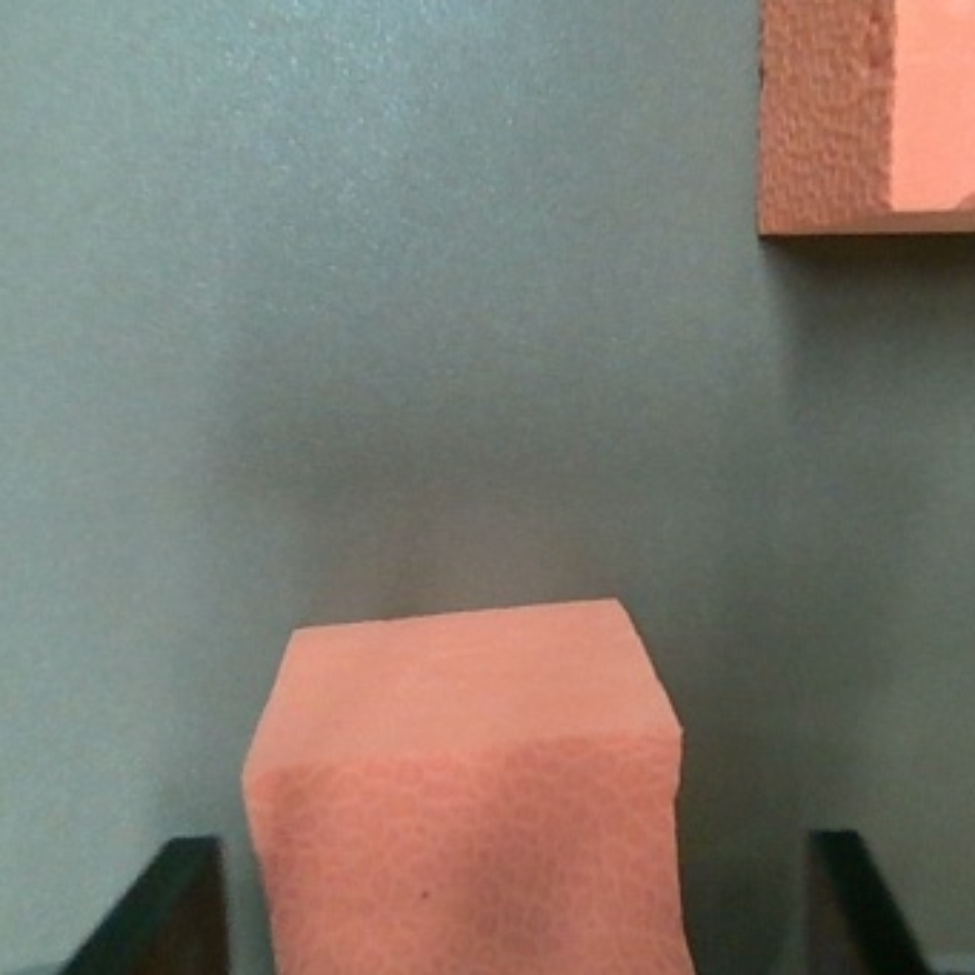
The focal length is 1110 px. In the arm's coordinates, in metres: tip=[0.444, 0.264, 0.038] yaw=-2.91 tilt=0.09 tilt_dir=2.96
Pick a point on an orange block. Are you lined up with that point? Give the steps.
Orange block: at (478, 876)
Where the gripper would land: (517, 859)
Error right in the image ≈ -0.006 m
Error up in the image ≈ 0.010 m
Image right, in the arm's axes = (cos(yaw), sin(yaw)) = (cos(-2.91), sin(-2.91)) = (-0.973, -0.230)
Image up, in the arm's axes = (-sin(yaw), cos(yaw)) = (0.230, -0.973)
Move = error right * image right + error up * image up = -0.006 * (-0.973, -0.230) + 0.010 * (0.230, -0.973) = (0.008, -0.008) m
Target = tip + move = (0.444, 0.264) + (0.008, -0.008) = (0.452, 0.256) m
Distance to move = sqrt(0.008^2 + (-0.008)^2) = 0.011 m
Lined up (within 0.02 m)? 0.011 < 0.02, so yes
